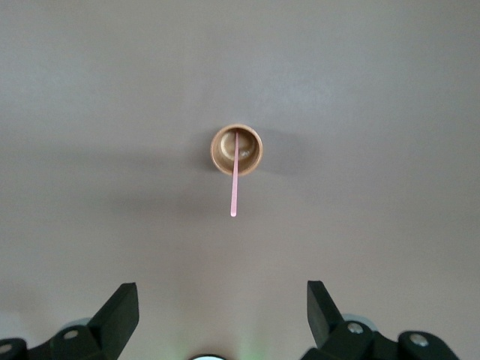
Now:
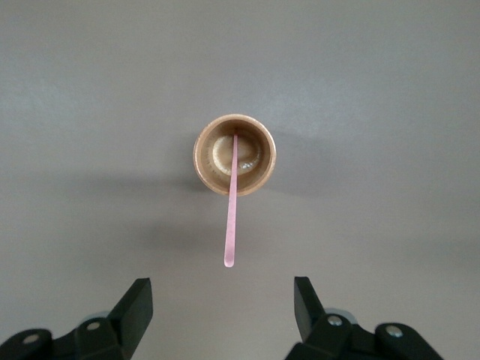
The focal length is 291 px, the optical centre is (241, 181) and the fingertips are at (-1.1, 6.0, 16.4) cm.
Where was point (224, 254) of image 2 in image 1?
[230, 208]
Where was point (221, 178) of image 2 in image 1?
[227, 163]
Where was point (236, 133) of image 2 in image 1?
[238, 131]
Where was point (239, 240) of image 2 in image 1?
[239, 206]
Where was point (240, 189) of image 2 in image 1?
[240, 171]
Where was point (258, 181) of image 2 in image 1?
[252, 165]
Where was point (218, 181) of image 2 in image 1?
[225, 165]
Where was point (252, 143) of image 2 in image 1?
[249, 138]
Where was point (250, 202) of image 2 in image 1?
[246, 179]
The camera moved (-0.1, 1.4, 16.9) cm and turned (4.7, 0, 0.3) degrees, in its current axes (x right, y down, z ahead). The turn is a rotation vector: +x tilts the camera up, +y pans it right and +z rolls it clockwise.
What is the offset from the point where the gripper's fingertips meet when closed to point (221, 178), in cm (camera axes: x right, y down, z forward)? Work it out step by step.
In image 1: (227, 163)
Lens distortion: small
Corrected for the turn = (227, 163) rotated by (-4.7, 0, -0.3) degrees = (227, 187)
Disparity in y = 187 - 178 = 9 px, too small to triangulate
Depth ≈ 35.6 cm
Right of the camera = (x - centre x) * depth / focal length = (221 - 241) * 35.6 / 291 = -2.4 cm
Down from the camera = (y - centre y) * depth / focal length = (178 - 181) * 35.6 / 291 = -0.4 cm
From the fingertips = (right, down, depth) - fingertips = (-2.4, -0.4, 35.6) - (-1.1, 6.0, 16.4) = (-1.3, -6.4, 19.2) cm
Is that point where the fingertips would close? no
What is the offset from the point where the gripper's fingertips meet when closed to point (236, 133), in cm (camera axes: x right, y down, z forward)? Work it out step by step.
In image 1: (238, 131)
Lens distortion: small
Corrected for the turn = (238, 131) rotated by (-4.7, 0, -0.3) degrees = (238, 155)
Disparity in y = 155 - 133 = 22 px
Pixels from centre = 155 - 181 = -26 px
Depth = (focal length * move down - pixels from centre * move ahead) / disparity = (291 * 1.4 - (-26) * 16.9) / 22 = (407.4 - (-439.4)) / 22 = 846.8 / 22 = 38.5 cm
Right of the camera = (x - centre x) * depth / focal length = (236 - 241) * 38.5 / 291 = -0.7 cm
Down from the camera = (y - centre y) * depth / focal length = (133 - 181) * 38.5 / 291 = -6.4 cm
From the fingertips = (right, down, depth) - fingertips = (-0.7, -6.4, 38.5) - (-1.1, 6.0, 16.4) = (0.4, -12.4, 22.1) cm
Is that point where the fingertips would close? no
